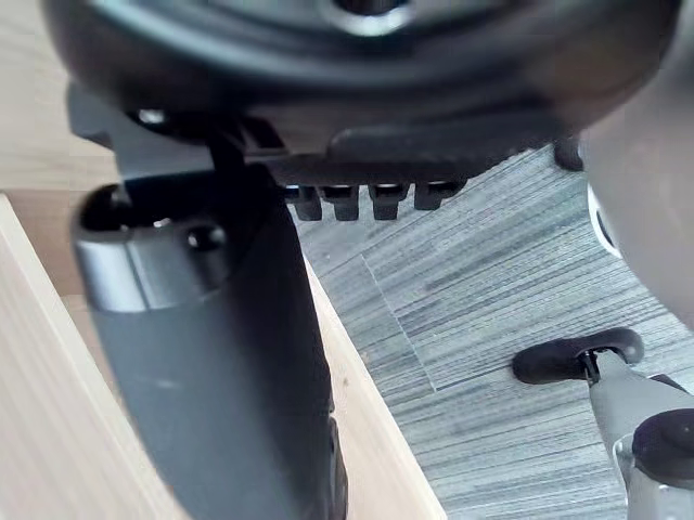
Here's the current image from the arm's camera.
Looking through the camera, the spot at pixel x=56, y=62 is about 23.9 centimetres away.
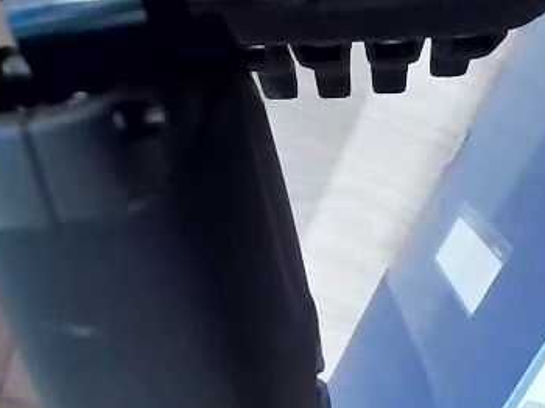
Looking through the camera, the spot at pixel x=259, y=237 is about 6.5 centimetres away.
